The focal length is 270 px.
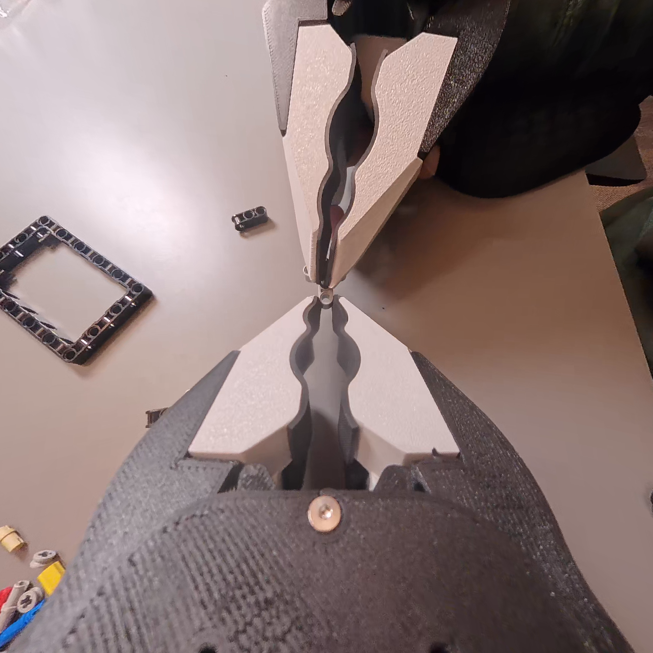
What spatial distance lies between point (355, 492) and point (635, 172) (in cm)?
47.6

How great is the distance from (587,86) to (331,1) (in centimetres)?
23.0

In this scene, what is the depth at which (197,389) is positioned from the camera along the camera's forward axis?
80 mm

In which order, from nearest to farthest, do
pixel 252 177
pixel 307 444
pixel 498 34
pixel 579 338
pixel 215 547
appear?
pixel 215 547 → pixel 498 34 → pixel 307 444 → pixel 579 338 → pixel 252 177

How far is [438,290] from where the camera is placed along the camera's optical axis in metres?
0.177

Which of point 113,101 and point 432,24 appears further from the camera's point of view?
point 113,101

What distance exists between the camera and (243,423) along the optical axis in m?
0.071

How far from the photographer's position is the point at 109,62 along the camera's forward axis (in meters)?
0.228

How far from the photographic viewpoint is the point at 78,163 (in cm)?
19.5

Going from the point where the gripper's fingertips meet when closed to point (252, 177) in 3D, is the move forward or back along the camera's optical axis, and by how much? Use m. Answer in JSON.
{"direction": "forward", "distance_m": 0.046}

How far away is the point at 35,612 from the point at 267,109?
32.2cm

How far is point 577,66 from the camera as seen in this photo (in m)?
0.195

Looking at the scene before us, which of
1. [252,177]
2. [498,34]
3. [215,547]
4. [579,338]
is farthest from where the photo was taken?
[252,177]

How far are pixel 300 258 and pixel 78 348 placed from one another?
13.5cm

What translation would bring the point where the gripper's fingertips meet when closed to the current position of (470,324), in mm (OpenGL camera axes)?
(90, -13, -18)

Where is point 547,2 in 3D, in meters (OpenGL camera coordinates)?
(0.131, 0.193, -0.163)

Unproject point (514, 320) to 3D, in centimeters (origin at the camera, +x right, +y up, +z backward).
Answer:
(11.8, 0.4, -17.2)

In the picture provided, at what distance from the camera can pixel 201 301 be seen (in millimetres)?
168

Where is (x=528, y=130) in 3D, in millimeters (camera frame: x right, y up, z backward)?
(143, 139, -194)

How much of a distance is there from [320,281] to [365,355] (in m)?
0.053

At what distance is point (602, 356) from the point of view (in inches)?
6.57

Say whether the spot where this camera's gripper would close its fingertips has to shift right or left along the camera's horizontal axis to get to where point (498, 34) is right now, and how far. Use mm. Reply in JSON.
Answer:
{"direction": "right", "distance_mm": 61}

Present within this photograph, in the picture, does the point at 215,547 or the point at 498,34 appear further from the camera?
the point at 498,34

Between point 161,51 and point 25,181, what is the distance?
157 mm

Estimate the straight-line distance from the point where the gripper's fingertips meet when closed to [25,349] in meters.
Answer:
0.172

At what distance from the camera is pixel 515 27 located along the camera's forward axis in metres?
0.171

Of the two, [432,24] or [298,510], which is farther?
[432,24]
